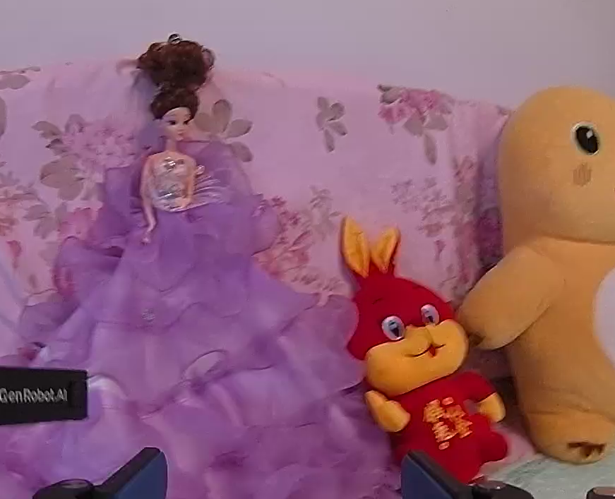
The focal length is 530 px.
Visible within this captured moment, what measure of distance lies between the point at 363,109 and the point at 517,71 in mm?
576

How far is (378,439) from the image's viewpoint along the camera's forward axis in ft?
1.959

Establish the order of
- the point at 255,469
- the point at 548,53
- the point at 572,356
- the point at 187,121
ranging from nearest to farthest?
the point at 255,469 < the point at 187,121 < the point at 572,356 < the point at 548,53

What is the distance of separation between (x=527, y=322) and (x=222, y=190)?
1.560ft

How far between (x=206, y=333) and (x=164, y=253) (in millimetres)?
96

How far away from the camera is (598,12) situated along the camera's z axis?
1223 mm

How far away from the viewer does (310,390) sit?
1.905ft

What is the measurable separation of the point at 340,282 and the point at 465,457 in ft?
0.942

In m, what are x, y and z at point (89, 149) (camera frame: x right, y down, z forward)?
(-0.244, -0.120, 0.553)

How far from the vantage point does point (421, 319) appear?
658 mm

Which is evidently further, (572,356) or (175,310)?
(572,356)

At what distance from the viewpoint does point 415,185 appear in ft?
2.557

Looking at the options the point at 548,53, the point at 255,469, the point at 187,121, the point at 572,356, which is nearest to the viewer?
the point at 255,469

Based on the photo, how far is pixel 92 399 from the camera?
447 millimetres

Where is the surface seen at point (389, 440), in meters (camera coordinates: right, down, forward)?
(0.102, 0.231, 0.607)

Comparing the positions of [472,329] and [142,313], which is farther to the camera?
[472,329]

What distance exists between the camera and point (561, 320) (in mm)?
711

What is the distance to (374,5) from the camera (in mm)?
869

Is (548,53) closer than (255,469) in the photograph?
No

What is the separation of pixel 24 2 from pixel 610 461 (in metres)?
1.092

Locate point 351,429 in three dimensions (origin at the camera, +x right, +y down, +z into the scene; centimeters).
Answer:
(5.2, 20.8, 58.4)

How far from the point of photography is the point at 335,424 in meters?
0.578

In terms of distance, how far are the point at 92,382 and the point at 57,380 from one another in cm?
32.8
